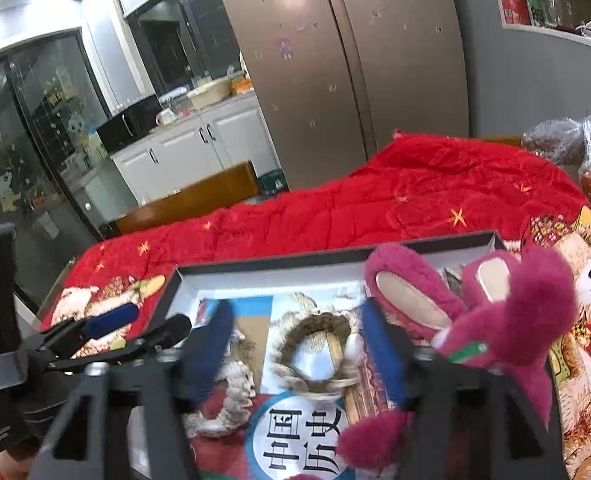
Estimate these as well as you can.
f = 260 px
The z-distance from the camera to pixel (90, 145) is 1.529 m.
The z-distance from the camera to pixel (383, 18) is 0.667 m.
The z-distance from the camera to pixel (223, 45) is 1.440 m.
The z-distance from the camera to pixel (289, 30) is 0.750 m.
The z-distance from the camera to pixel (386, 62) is 0.792 m.
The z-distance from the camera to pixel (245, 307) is 0.236 m.
